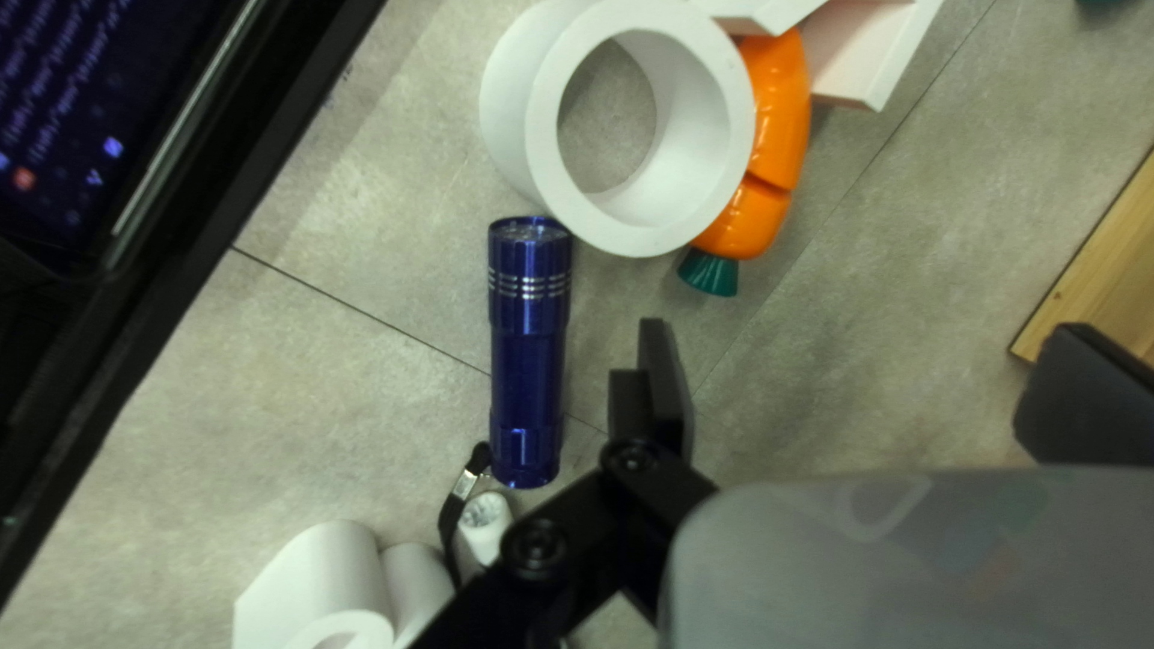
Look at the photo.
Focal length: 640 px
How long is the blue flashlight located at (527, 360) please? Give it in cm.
9.0 cm
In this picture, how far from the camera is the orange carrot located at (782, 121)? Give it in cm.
18.6 cm
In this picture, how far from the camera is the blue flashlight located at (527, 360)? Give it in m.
0.195 m
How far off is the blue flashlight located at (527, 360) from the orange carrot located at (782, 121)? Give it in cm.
10.2 cm
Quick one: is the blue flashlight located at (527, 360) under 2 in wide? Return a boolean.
true
